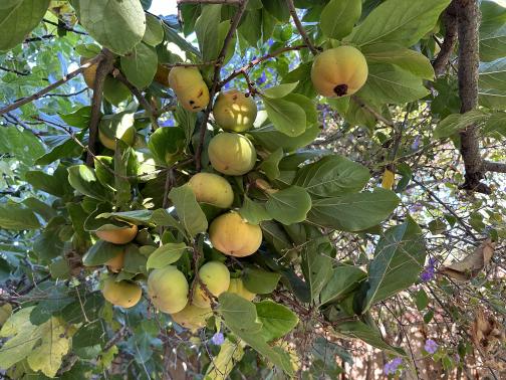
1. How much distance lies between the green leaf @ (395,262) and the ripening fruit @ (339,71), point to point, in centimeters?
approx. 30.5 centimeters
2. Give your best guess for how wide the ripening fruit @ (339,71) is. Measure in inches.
approx. 2.5 inches
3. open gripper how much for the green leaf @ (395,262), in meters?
approx. 0.065 meters
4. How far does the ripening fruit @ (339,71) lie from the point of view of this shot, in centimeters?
approx. 83.6 centimeters
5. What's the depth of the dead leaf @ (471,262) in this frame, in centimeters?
approx. 112.1 centimeters
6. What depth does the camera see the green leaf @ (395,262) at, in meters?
approx. 1.012 meters
